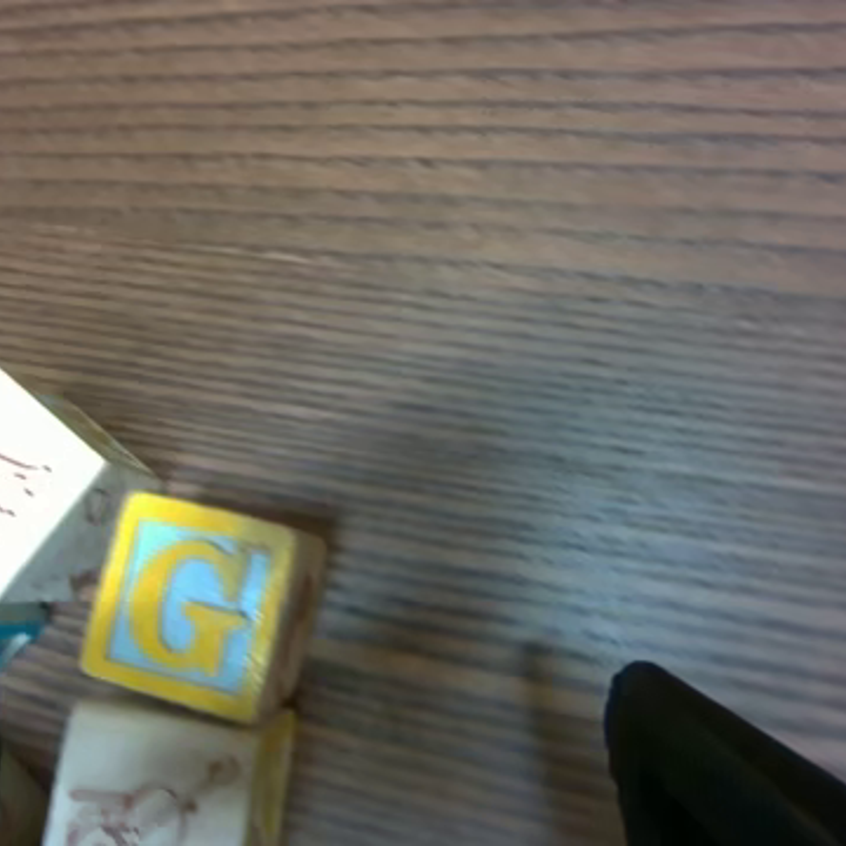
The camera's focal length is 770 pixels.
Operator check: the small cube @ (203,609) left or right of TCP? From what I can see, left.
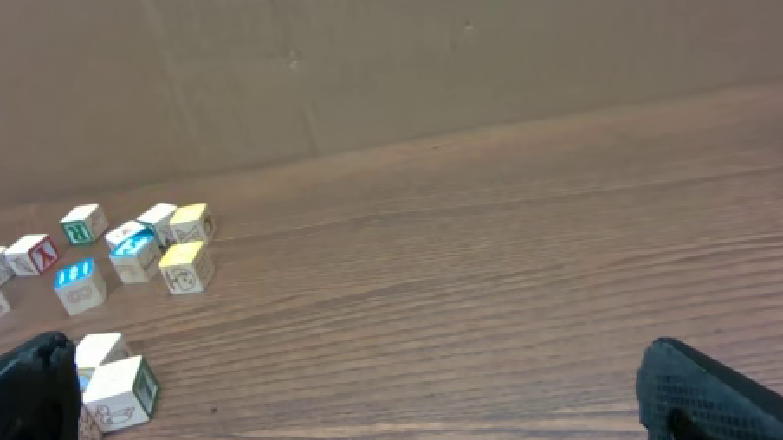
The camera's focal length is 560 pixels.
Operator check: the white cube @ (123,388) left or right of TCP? From what I can see, left.
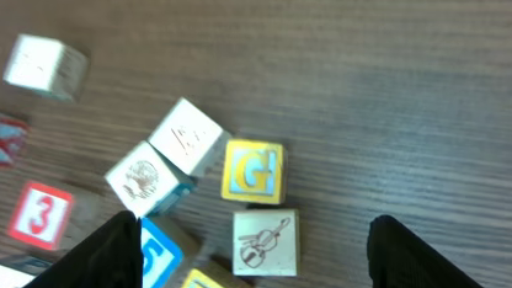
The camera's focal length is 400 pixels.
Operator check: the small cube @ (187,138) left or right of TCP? From what I can see, left.
